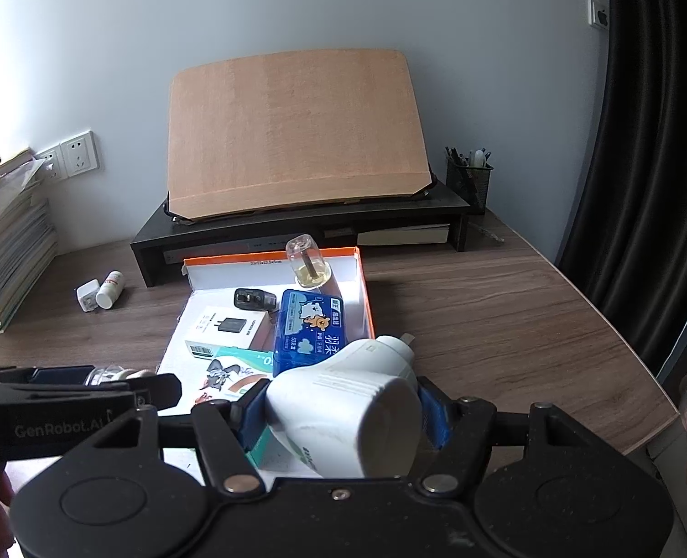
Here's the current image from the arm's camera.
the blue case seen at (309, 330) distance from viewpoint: 27.6 centimeters.
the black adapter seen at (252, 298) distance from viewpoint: 34.5 centimeters.
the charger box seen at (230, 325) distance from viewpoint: 33.0 centimeters.
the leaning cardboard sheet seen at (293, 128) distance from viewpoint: 45.8 centimeters.
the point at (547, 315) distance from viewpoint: 36.8 centimeters.
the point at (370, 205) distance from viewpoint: 45.2 centimeters.
